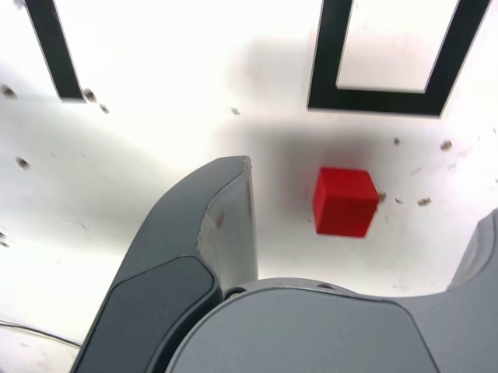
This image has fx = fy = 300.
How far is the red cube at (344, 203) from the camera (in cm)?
23.7
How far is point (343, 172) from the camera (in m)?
0.24
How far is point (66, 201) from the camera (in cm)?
29.3
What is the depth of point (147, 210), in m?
0.29
